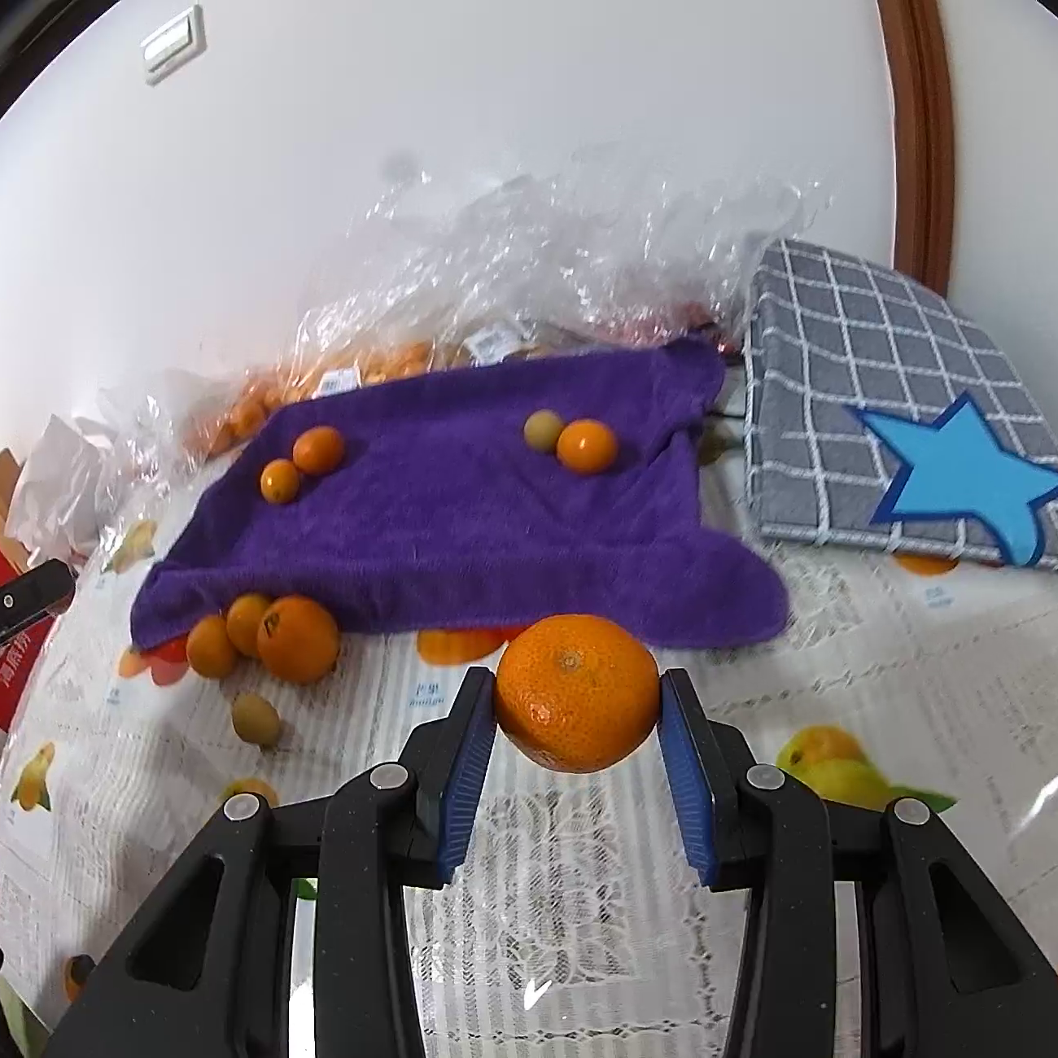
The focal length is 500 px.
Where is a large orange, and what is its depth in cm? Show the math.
Position in the image: (574, 681)
Endpoints: (496, 693), (658, 693)
Apparent size = 658 - 496 = 162 px
Real size ≈ 3.6 cm
Depth = focal length * real size / apparent size = 500 * 3.6 / 162 = 11.1 cm
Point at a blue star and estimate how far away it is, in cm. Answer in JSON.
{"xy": [958, 472], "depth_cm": 22.8}
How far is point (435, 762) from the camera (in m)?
0.079
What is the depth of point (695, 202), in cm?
28.6
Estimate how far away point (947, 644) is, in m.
0.182
